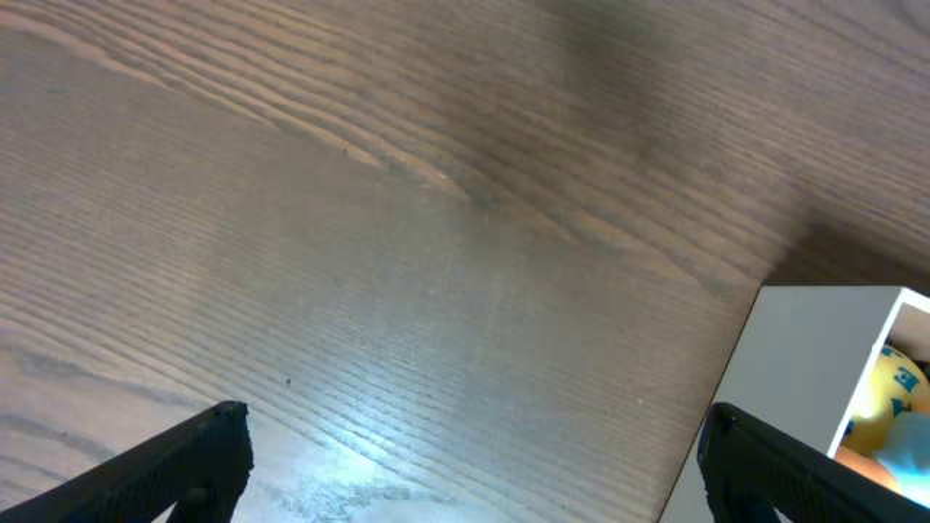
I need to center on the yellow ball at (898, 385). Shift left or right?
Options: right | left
right
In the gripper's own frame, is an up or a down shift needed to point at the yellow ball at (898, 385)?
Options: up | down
down
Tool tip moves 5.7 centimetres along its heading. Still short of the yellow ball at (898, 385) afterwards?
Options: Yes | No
Yes
